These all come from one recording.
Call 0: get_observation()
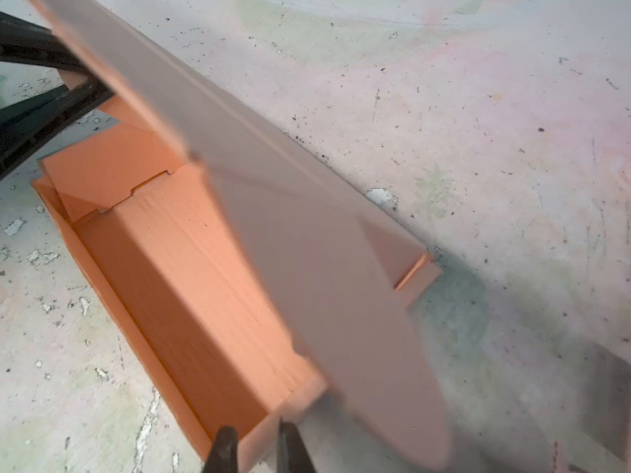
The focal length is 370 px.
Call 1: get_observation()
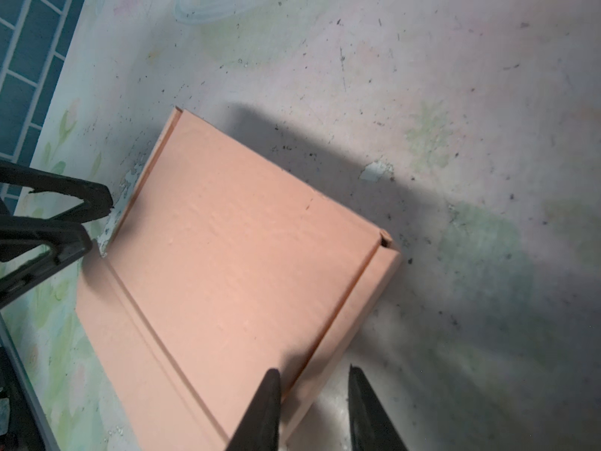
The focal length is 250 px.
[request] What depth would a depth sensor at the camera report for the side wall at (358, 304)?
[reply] 8.8 cm.
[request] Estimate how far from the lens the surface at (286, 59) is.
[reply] 18.7 cm.
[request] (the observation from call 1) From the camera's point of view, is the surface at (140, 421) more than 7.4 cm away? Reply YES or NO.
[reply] YES.
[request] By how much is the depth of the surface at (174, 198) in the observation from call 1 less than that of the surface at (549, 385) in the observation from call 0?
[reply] 3.1 cm.
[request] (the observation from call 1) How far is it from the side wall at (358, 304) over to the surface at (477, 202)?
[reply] 7.2 cm.
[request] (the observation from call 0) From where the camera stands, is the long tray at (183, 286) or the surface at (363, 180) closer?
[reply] The long tray at (183, 286).
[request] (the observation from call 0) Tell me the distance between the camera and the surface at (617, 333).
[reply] 19.3 cm.
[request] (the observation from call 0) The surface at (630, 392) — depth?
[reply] 18.1 cm.
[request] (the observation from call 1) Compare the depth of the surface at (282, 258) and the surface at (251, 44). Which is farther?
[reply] The surface at (251, 44).
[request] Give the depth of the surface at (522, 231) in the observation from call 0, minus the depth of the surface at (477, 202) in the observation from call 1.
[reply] 10.5 cm.
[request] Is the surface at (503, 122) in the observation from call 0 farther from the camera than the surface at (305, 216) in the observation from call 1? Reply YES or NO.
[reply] YES.
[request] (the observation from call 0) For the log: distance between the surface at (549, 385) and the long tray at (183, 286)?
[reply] 17.2 cm.
